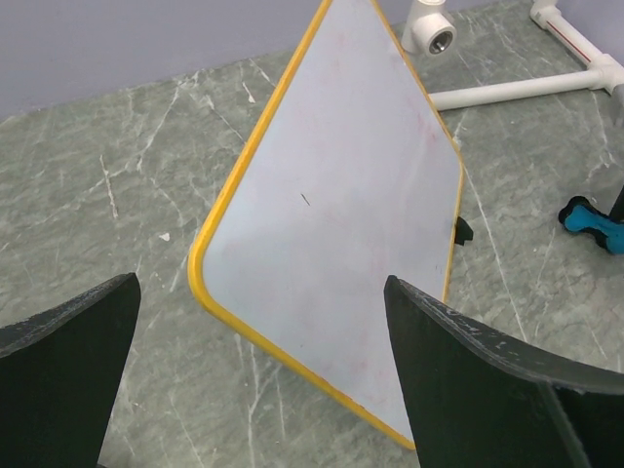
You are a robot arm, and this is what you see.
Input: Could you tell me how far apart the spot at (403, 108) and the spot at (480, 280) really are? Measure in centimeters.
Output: about 20.9 cm
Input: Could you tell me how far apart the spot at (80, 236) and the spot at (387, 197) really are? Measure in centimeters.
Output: about 34.2 cm
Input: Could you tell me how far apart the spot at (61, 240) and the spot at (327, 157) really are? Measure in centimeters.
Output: about 33.3 cm
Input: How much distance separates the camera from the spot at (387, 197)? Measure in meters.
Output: about 0.378 m
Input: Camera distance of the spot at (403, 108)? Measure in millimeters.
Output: about 429 mm
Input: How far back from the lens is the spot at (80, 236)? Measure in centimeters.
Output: about 46.0 cm
